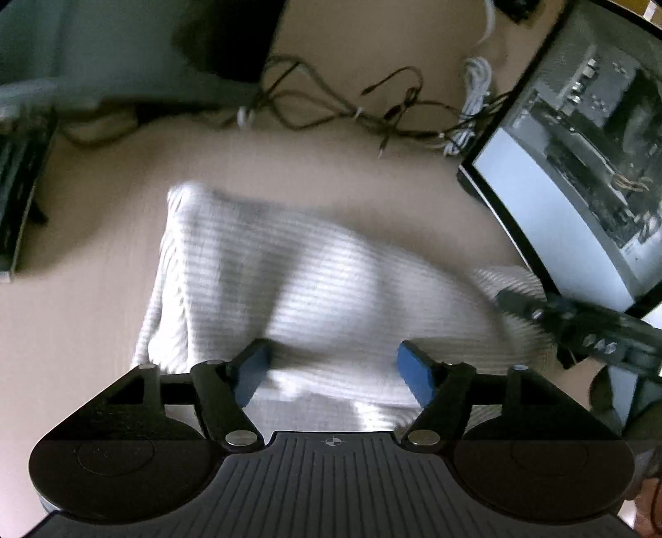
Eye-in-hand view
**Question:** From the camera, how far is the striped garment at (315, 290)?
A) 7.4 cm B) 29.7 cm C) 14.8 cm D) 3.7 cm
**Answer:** C

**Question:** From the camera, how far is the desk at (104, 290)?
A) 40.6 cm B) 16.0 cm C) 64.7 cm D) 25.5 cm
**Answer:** B

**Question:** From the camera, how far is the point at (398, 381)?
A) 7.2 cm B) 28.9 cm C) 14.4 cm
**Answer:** C

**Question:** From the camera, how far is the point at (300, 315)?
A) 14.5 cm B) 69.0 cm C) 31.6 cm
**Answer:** A

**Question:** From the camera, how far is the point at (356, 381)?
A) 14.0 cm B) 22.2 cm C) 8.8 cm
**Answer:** A

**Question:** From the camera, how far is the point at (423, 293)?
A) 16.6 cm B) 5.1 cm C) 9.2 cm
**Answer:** A

